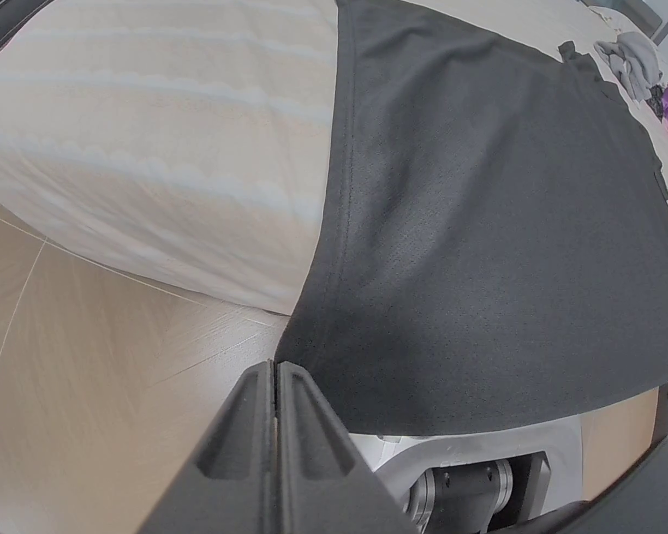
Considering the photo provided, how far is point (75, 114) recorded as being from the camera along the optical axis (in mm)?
148

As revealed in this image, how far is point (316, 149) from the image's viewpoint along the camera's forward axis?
184 mm

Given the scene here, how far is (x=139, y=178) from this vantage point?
166mm

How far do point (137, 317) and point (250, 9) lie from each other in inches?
22.33

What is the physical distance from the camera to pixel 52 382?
40.5cm

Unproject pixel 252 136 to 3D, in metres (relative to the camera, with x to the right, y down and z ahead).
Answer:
(-0.054, -0.090, 0.175)

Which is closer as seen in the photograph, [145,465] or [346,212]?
[346,212]

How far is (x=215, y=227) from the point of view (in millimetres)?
197

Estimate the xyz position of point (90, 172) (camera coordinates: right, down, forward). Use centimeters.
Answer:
(-18.9, -7.1, 16.2)

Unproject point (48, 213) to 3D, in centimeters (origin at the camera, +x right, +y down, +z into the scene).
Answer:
(-33.6, -5.3, 22.5)

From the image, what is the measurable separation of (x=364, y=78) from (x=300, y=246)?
13.6cm

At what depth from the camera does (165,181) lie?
168 millimetres

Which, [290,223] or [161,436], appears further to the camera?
[161,436]

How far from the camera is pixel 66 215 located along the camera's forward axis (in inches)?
8.82

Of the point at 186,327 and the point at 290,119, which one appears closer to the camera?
the point at 290,119

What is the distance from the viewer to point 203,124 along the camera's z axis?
0.554 feet

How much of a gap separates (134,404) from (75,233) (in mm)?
373

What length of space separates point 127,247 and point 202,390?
0.34 m

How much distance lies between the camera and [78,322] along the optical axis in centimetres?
45.1

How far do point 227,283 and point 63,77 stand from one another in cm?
27.2

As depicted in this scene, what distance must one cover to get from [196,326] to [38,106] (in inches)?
18.02
